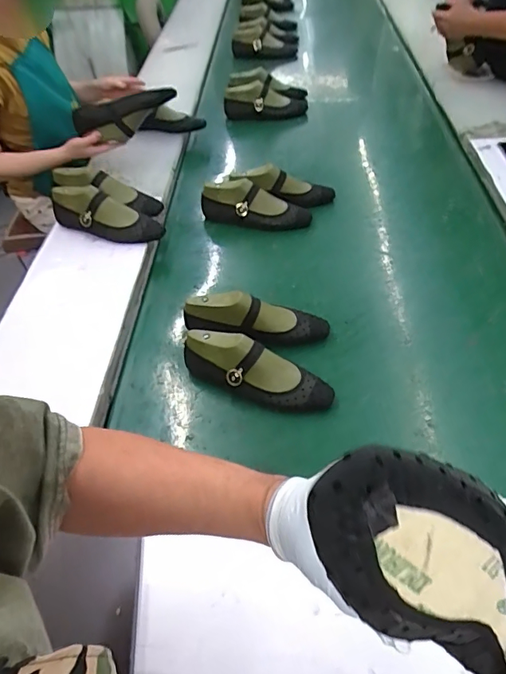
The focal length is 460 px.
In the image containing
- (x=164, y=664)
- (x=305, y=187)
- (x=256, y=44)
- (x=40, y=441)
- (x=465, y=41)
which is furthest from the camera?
(x=256, y=44)

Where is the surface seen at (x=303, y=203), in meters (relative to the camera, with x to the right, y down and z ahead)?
(0.133, -0.352, 1.230)

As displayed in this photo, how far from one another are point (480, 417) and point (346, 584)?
67.9 cm

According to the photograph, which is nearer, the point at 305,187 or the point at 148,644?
the point at 148,644

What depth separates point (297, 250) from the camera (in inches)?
45.05

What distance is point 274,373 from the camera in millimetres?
798

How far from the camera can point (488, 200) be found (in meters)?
1.144

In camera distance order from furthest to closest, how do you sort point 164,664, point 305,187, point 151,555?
point 305,187 → point 151,555 → point 164,664

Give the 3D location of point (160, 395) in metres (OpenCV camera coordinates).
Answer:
(-0.171, 0.110, 0.867)

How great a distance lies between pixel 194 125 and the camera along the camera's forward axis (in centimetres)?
161.5

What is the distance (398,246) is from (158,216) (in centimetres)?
60.9

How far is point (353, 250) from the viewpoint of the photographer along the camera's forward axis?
1104 mm

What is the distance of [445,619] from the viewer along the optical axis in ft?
0.740

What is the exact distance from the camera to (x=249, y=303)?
2.889ft

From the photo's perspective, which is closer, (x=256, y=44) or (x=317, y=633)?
(x=317, y=633)

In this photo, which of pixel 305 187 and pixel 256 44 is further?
pixel 256 44

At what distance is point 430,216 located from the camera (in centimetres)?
119.0

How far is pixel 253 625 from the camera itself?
0.544m

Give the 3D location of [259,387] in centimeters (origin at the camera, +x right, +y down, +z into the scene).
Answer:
(1.2, 8.8, 80.5)

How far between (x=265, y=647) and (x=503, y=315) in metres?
0.742

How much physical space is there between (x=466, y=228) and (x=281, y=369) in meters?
0.653

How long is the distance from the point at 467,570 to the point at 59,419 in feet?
1.083

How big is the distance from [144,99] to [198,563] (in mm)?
1274
